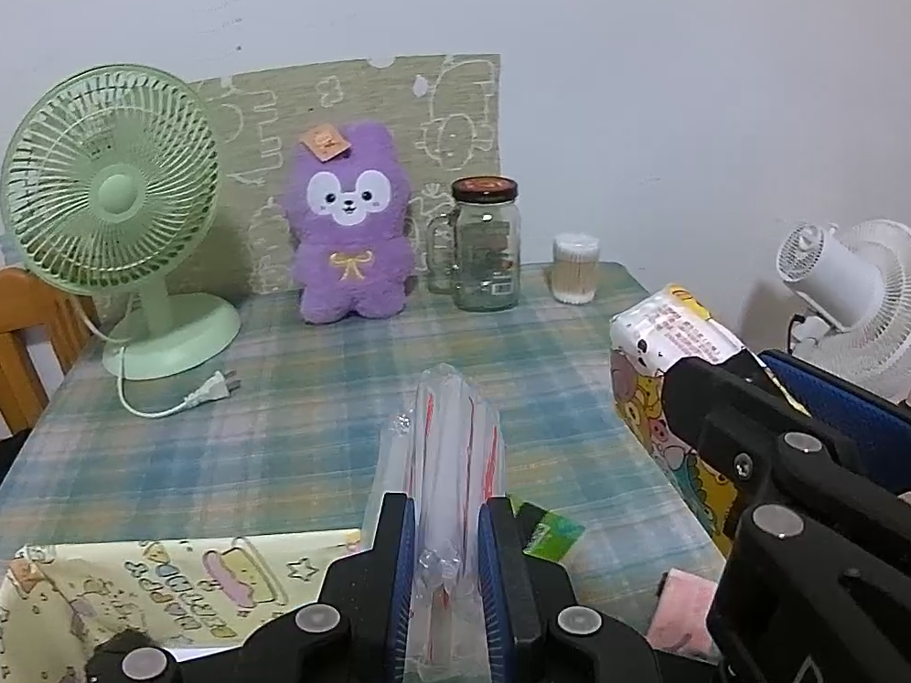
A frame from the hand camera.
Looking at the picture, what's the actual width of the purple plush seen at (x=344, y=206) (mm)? approximately 126 mm
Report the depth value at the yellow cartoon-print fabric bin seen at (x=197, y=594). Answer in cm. approximately 24.9 cm
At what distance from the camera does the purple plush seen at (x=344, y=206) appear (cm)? approximately 57.6 cm
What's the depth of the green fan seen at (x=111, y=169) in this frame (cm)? approximately 39.4 cm
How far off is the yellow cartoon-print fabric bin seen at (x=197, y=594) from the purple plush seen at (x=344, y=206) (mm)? approximately 434 mm
